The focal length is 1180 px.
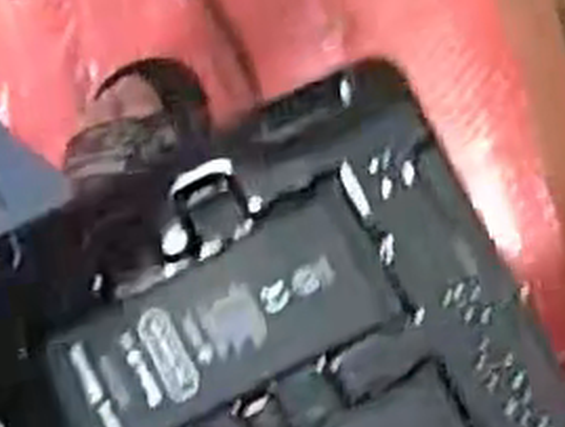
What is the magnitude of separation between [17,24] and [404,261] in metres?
0.75

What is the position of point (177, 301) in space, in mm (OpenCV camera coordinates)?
(-31, 26, 346)

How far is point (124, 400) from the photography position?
0.34 m

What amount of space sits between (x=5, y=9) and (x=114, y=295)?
722 mm

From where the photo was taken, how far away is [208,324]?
0.34 metres

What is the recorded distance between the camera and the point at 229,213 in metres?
0.35

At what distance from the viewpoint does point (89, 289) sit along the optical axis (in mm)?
350

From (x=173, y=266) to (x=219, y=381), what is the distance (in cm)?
3.7

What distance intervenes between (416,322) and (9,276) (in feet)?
0.40

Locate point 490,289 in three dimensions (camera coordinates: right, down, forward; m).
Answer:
(0.060, 0.022, 0.338)

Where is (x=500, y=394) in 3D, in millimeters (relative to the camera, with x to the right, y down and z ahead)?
(62, 51, 332)

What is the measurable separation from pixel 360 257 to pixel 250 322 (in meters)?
0.04

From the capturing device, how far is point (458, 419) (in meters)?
0.33

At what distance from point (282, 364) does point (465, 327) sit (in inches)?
2.12

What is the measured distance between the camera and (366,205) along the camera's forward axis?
1.136ft

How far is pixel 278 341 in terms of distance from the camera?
343 mm

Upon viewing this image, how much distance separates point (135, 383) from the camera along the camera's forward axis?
0.34m

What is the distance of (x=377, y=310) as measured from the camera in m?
0.34
